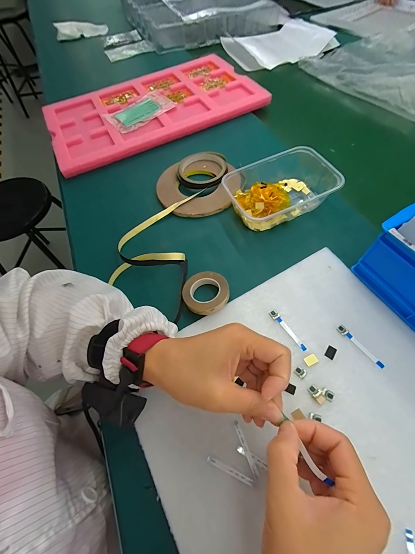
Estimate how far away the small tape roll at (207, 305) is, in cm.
34.5
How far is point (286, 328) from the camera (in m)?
0.307
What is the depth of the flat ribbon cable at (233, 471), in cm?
24.3
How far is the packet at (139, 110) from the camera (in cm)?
58.8
